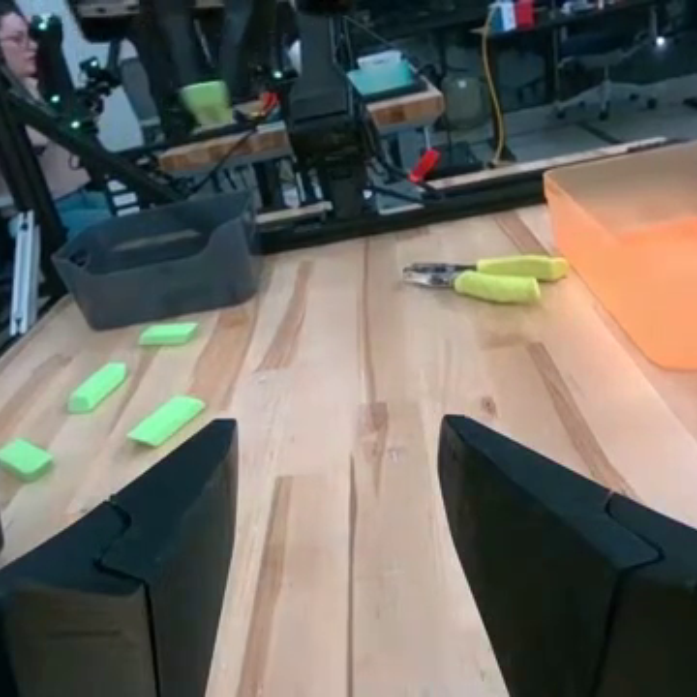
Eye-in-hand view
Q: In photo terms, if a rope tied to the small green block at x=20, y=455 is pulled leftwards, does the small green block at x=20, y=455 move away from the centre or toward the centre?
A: Away from the centre.
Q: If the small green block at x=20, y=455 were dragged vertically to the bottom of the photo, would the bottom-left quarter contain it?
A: Yes.
